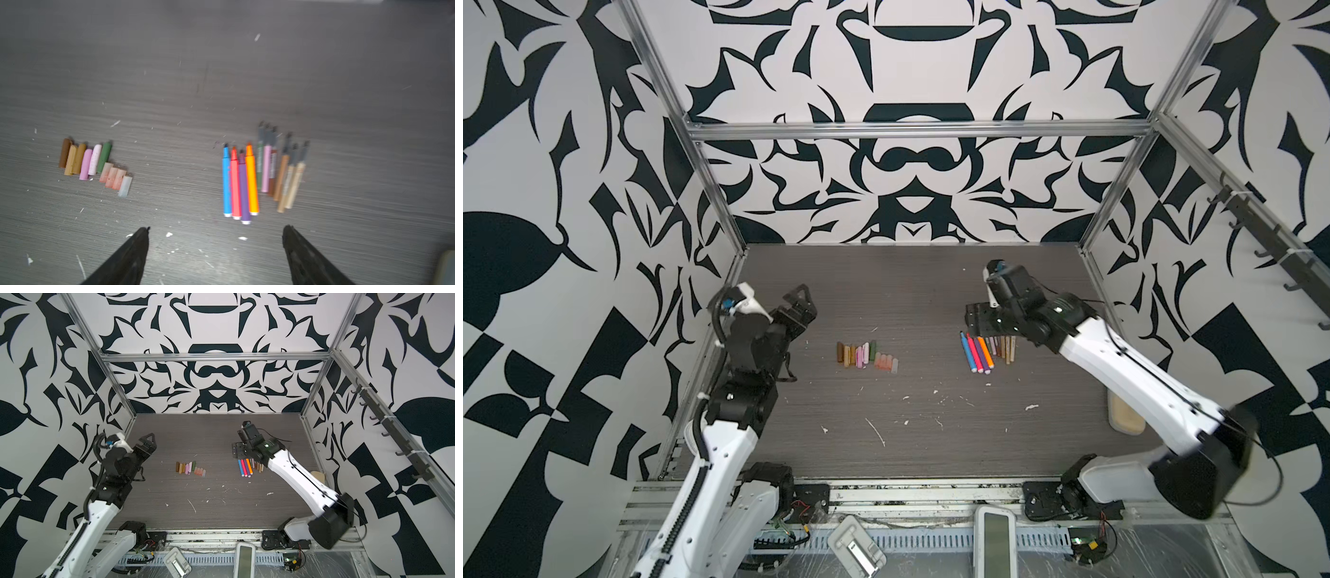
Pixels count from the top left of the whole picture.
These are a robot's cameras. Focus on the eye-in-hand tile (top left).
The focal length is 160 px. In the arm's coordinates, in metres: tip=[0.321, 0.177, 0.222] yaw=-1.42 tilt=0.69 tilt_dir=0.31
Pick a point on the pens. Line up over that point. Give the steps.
Pens: at (251, 177)
Going straight down, the gripper lands at: (230, 197)
Offset right in the image ≈ 0.039 m
Offset up in the image ≈ 0.033 m
Image right, in the arm's axes = (cos(yaw), sin(yaw)) = (cos(-1.42), sin(-1.42)) = (0.150, -0.989)
Image up, in the arm's axes = (-sin(yaw), cos(yaw)) = (0.989, 0.150)
Move = offset right * image right + offset up * image up = 0.039 * (0.150, -0.989) + 0.033 * (0.989, 0.150) = (0.038, -0.034) m
Target = tip + move = (0.321, 0.177) + (0.038, -0.034) = (0.359, 0.143) m
Length of the move = sqrt(0.038^2 + (-0.034)^2) = 0.051 m
Lined up to begin with (within 0.02 m)? 0.051 >= 0.02, so no
